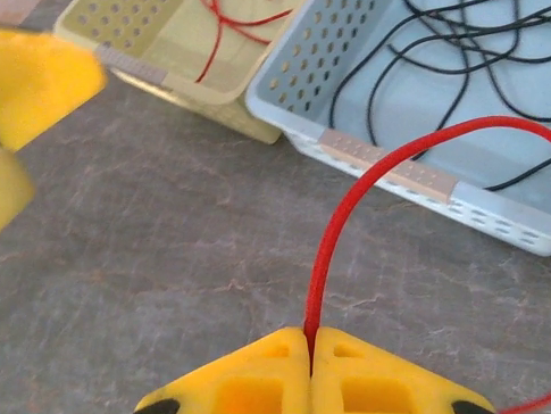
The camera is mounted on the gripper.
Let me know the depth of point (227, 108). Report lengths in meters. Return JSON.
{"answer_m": 0.300}
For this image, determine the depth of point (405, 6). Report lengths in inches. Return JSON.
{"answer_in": 14.2}
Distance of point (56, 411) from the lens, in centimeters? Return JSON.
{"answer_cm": 34.5}
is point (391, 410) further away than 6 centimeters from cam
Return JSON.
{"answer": true}
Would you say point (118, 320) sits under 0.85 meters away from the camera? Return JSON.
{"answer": true}
